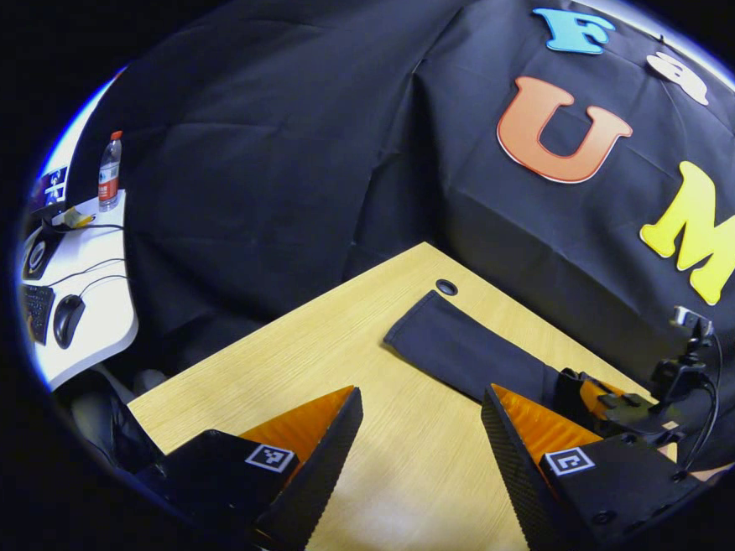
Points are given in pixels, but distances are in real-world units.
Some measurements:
Prompt: Point (362,312) from point (438,440), distance?
Response: roughly 24.6 cm

Prompt: If you measured from the camera, would point (280,144) or point (582,285) be closer?
Response: Point (582,285) is closest.

Prompt: How far from point (498,340) is point (582,285)?
Response: They're about 31.3 cm apart.

Prompt: So how far away from us is point (351,167) in this picture?
Response: That's 71.1 cm.

Prompt: Please determine how far apart point (248,325) and point (280,144) are.
Response: 66.6 cm

Prompt: Point (438,440) is how far from the camera?
Response: Its depth is about 25.9 cm.

